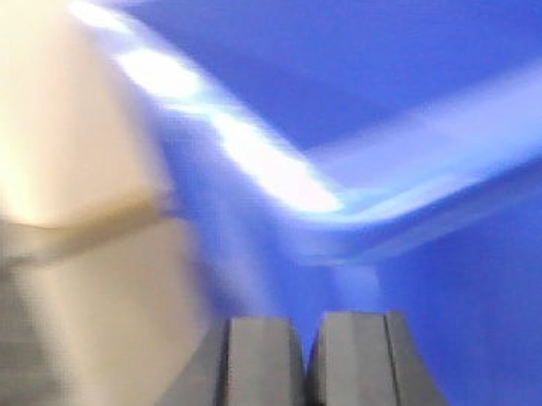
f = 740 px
Question: If I'm looking through this camera, how far away is the spot at pixel (240,335) in inches? Just the number.
Answer: 4.2

Question: Does the spot at pixel (444,381) lie farther from the camera than the spot at pixel (508,9)?
Answer: No

Question: For this image, is the spot at pixel (381,142) less than 40 inches away from the camera?
Answer: Yes

